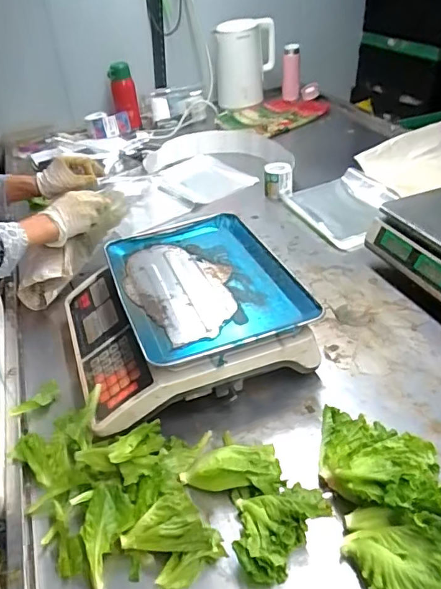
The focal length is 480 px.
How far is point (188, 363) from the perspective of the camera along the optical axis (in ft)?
1.98

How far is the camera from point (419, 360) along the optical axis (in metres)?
0.70

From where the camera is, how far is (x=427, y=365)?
0.69m

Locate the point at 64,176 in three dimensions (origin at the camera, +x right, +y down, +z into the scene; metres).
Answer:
(-0.300, -0.226, 0.917)

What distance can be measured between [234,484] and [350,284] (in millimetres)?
451

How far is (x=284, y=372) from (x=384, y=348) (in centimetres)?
16.1

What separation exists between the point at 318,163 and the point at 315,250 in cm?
62.1

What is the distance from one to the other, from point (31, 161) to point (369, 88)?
4.336 ft

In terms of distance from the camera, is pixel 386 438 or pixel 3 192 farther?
pixel 3 192

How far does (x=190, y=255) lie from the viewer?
780 millimetres

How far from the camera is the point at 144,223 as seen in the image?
3.690ft

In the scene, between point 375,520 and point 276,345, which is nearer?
point 375,520

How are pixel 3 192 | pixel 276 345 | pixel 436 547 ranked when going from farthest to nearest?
pixel 3 192
pixel 276 345
pixel 436 547

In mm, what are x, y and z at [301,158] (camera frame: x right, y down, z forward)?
(243, -408, 1497)

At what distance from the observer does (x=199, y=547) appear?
1.533 feet

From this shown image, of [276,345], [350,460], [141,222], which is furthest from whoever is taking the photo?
[141,222]

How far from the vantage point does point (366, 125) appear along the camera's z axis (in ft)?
4.80

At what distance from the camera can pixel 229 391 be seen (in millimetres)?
625

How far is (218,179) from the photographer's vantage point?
128.3 cm

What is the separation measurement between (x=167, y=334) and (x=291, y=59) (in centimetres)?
143.3

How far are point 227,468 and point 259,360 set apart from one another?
0.480ft

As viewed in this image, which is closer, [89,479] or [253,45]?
[89,479]

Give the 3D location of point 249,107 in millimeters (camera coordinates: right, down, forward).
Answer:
(98, -650, 1724)
